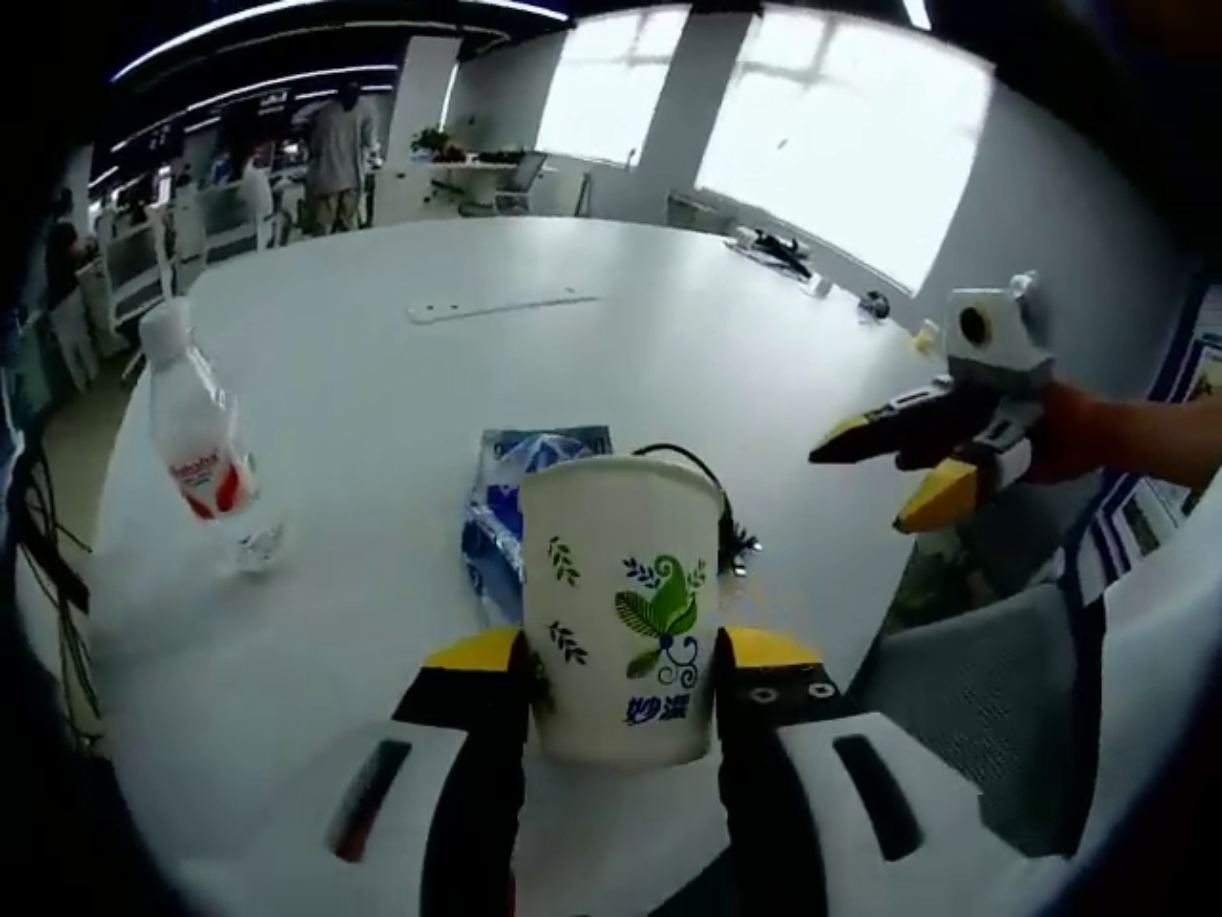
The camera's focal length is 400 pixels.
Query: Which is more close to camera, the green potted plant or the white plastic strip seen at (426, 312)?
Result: The white plastic strip.
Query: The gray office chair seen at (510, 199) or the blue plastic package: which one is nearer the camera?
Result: The blue plastic package.
